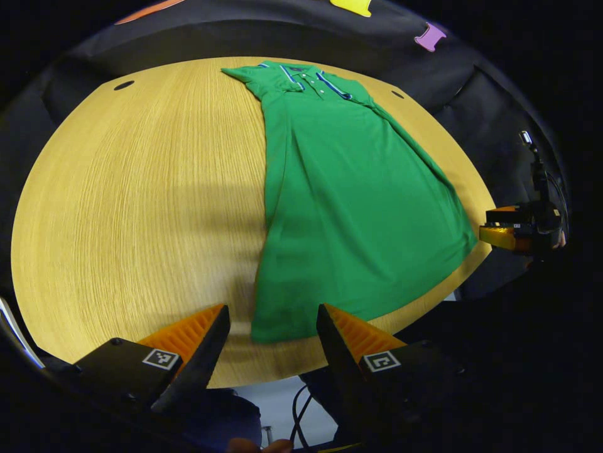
Q: Compare the depth of point (161, 104) and the pale wooden worktop near (130, 207); which is closer to the camera?
A: the pale wooden worktop near (130, 207)
Q: Compare the depth of point (361, 102) and point (353, 305); which is closer to the camera?
A: point (353, 305)
Q: Compare the depth of point (173, 170) and point (297, 158); which is closer to the camera?
A: point (173, 170)
